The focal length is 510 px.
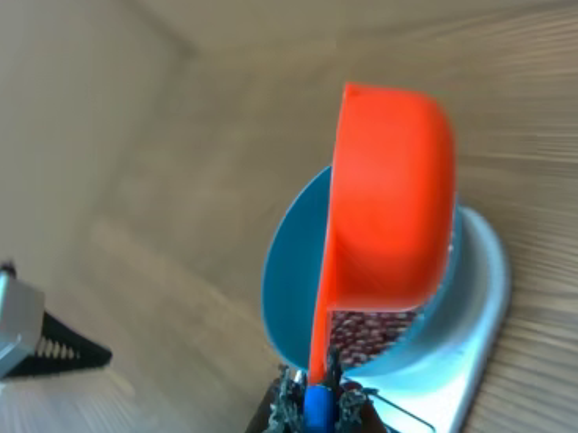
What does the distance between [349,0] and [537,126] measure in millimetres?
315

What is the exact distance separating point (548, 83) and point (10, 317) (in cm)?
41.6

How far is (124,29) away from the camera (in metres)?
1.00

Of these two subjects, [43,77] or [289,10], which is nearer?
[289,10]

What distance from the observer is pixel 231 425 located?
49.9 centimetres

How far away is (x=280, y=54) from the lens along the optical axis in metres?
0.78

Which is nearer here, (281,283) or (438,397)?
(438,397)

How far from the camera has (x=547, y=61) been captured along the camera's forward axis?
42.1 centimetres

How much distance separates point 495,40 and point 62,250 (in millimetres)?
878

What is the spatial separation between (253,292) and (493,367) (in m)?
0.29

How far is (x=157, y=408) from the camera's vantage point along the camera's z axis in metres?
0.60

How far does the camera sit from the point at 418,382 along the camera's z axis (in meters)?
0.35

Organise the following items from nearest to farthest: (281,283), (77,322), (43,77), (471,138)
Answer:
(281,283), (471,138), (77,322), (43,77)

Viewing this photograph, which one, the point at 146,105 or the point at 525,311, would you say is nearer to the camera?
the point at 525,311

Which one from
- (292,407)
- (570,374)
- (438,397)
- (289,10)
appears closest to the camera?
(292,407)

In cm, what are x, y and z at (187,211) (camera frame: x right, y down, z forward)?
(-14.6, -0.8, 76.0)

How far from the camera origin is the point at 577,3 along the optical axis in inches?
16.71

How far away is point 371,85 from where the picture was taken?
58.2cm

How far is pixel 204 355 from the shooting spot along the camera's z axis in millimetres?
577

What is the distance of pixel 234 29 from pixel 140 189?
320 mm

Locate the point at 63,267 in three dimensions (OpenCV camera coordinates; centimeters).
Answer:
(-42.6, 9.8, 100.6)

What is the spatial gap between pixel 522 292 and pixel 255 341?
0.915ft

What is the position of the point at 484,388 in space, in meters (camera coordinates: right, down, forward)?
(0.135, 0.119, 0.340)
